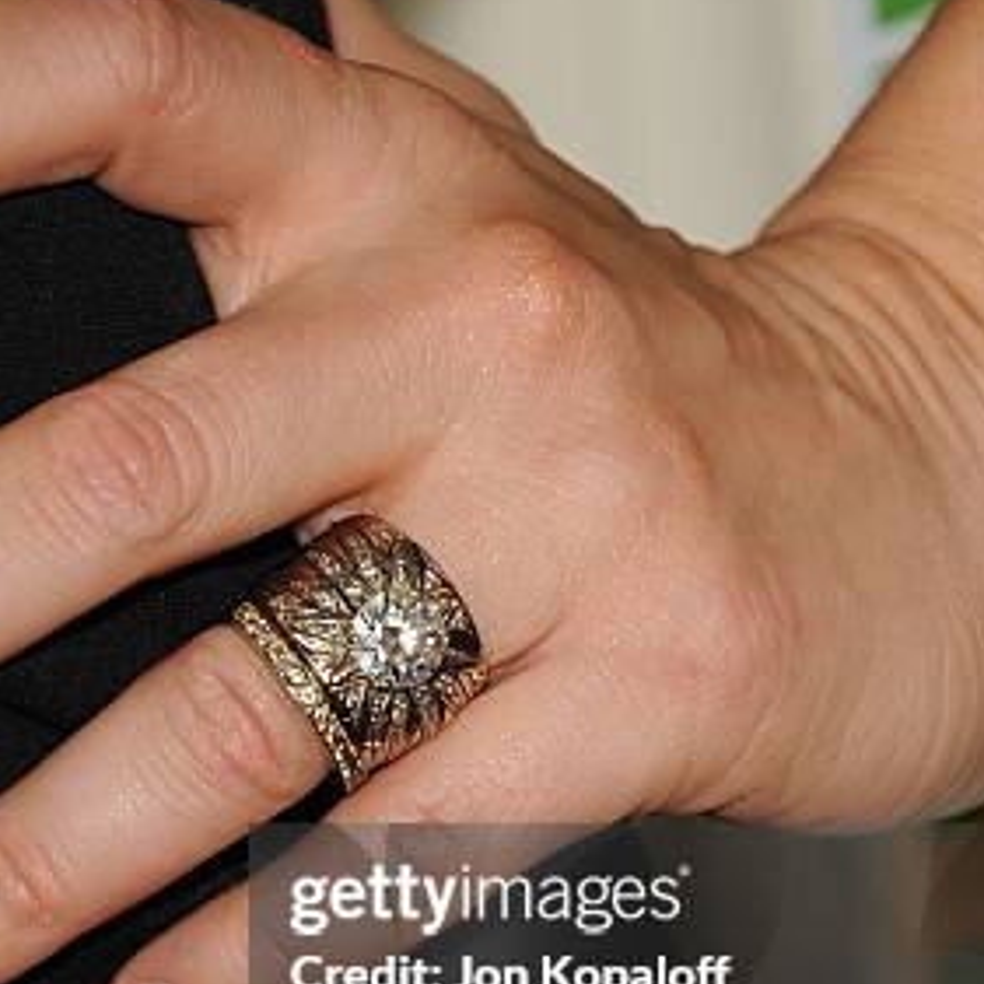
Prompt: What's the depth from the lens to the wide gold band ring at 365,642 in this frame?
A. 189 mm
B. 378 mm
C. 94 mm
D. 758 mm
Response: B

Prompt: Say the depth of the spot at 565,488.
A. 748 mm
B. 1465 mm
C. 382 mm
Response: C

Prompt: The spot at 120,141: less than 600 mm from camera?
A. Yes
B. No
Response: A

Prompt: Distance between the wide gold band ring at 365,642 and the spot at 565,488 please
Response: 23 mm

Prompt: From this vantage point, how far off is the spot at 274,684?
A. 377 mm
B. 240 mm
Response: A

